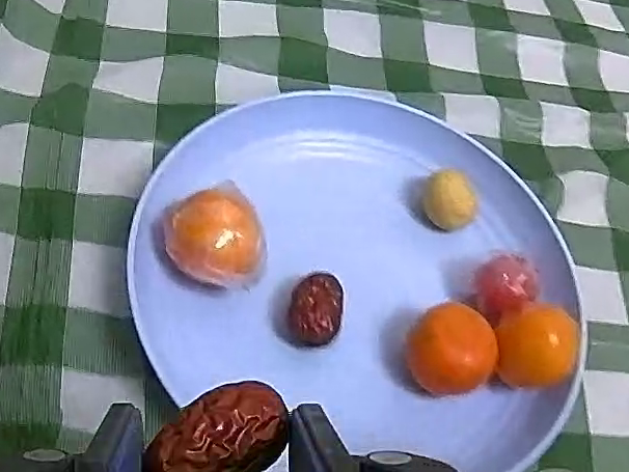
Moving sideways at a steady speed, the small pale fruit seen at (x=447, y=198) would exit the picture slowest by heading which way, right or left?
left

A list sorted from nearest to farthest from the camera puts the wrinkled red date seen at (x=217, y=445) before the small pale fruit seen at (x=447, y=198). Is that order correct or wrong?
correct

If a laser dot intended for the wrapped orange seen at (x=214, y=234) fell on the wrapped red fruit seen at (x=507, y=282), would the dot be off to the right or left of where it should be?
right

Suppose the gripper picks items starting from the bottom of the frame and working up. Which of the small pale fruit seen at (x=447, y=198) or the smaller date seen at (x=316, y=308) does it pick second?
the small pale fruit

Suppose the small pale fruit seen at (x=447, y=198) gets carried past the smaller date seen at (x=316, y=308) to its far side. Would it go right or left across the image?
left

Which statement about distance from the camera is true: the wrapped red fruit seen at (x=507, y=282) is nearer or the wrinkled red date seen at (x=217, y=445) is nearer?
the wrinkled red date is nearer

